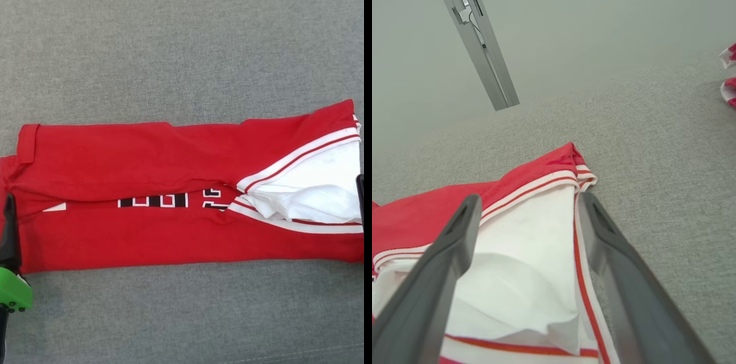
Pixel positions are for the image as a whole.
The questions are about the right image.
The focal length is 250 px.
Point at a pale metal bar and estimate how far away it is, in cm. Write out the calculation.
Pixel: (478, 50)
Endpoints: (470, 57), (498, 44)
Apparent size = √((498 - 470)² + (57 - 44)²) = 31 px
Physical size ≈ 7.7 cm
Distance = focal length × physical size / apparent size = 250 × 7.7 / 31 = 62.1 cm
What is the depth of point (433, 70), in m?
0.65
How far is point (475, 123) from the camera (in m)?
0.39
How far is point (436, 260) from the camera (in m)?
0.08
